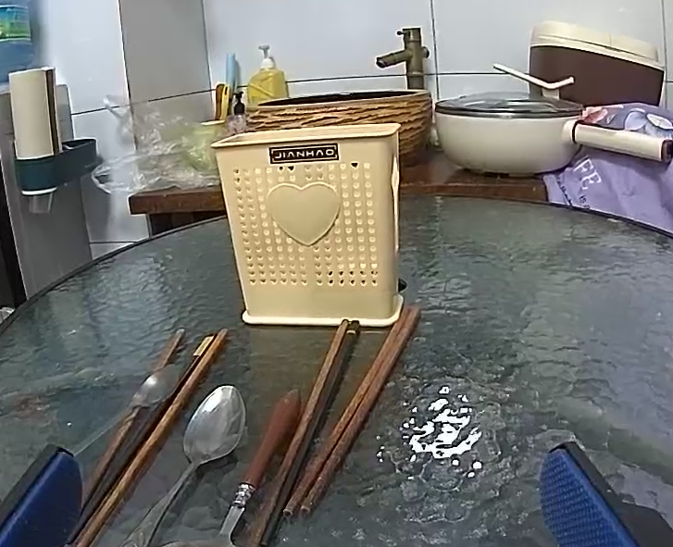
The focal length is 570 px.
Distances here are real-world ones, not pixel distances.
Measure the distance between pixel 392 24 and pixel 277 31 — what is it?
0.293 m

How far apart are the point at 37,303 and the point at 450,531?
20.13 inches

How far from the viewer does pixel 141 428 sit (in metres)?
0.336

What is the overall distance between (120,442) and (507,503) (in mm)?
228

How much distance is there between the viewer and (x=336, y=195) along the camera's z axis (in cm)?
42.6

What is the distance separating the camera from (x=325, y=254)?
1.469 feet

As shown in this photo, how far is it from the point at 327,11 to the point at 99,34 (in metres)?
0.568

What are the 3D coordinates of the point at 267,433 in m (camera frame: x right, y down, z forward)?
(-0.039, 0.092, 0.316)

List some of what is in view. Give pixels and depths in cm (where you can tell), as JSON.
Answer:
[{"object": "round glass table", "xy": [585, 351]}, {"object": "cream perforated utensil holder", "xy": [315, 235], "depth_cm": 44.2}, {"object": "wooden-handled spoon", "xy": [252, 482], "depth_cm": 27.6}]

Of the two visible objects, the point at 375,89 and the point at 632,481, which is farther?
the point at 375,89

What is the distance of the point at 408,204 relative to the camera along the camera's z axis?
85.4 centimetres

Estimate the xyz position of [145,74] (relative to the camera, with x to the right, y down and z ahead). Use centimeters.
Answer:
(-40.8, -43.3, 113.1)

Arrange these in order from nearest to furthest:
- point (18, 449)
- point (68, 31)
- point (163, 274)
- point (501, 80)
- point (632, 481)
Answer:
point (632, 481) → point (18, 449) → point (163, 274) → point (68, 31) → point (501, 80)

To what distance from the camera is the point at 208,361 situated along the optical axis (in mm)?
415

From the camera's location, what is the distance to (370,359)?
1.343ft

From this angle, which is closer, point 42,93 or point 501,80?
point 42,93

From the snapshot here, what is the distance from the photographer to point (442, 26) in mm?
1278

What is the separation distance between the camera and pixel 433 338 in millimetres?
436
